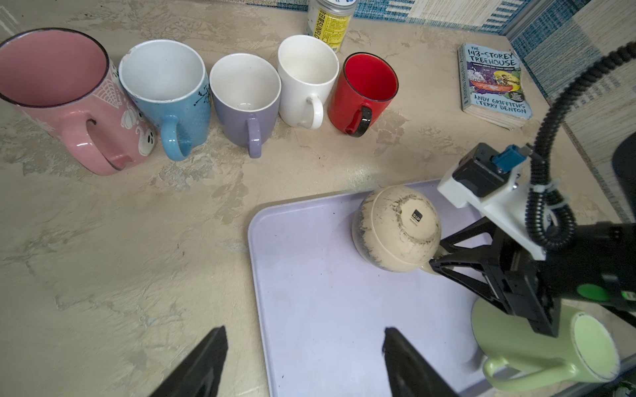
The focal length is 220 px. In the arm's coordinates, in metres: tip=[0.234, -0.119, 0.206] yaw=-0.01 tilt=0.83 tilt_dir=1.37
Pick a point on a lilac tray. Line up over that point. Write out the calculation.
Lilac tray: at (330, 301)
Spot straight below the gripper: (270, 292)
Gap right in the picture ≈ 0.075 m
Gap up in the picture ≈ -0.011 m
Picture right, in the arm's axes = (cos(yaw), sin(yaw)) = (cos(-0.01), sin(-0.01)) = (1.000, -0.010)
Picture up, in the arm's axes = (-sin(yaw), cos(yaw)) = (0.010, 1.000)
Move = gap right × picture right + gap up × picture up = 0.075 × (1.000, -0.010) + (-0.011) × (0.010, 1.000) = (0.075, -0.012) m
New position = tip + move = (0.234, -0.119) + (0.075, -0.012) = (0.309, -0.131) m
Length of the move = √(0.075² + (-0.012)²) = 0.076 m
Already lined up (within 0.02 m)? 0.076 ≥ 0.02, so no
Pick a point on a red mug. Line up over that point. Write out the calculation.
Red mug: at (374, 87)
Spot straight below the gripper: (270, 292)
Gap right in the picture ≈ 0.156 m
Gap up in the picture ≈ 0.296 m
Picture right, in the arm's axes = (cos(yaw), sin(yaw)) = (cos(-0.01), sin(-0.01)) = (1.000, -0.010)
Picture up, in the arm's axes = (-sin(yaw), cos(yaw)) = (0.010, 1.000)
Move = gap right × picture right + gap up × picture up = 0.156 × (1.000, -0.010) + 0.296 × (0.010, 1.000) = (0.159, 0.294) m
New position = tip + move = (0.234, -0.119) + (0.159, 0.294) = (0.393, 0.175) m
Length of the move = √(0.159² + 0.294²) = 0.334 m
Already lined up (within 0.02 m)? 0.334 ≥ 0.02, so no
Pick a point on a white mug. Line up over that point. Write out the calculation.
White mug: at (308, 61)
Spot straight below the gripper: (270, 292)
Gap right in the picture ≈ 0.036 m
Gap up in the picture ≈ 0.294 m
Picture right, in the arm's axes = (cos(yaw), sin(yaw)) = (cos(-0.01), sin(-0.01)) = (1.000, -0.010)
Picture up, in the arm's axes = (-sin(yaw), cos(yaw)) = (0.010, 1.000)
Move = gap right × picture right + gap up × picture up = 0.036 × (1.000, -0.010) + 0.294 × (0.010, 1.000) = (0.039, 0.294) m
New position = tip + move = (0.234, -0.119) + (0.039, 0.294) = (0.273, 0.175) m
Length of the move = √(0.039² + 0.294²) = 0.297 m
Already lined up (within 0.02 m)? 0.297 ≥ 0.02, so no
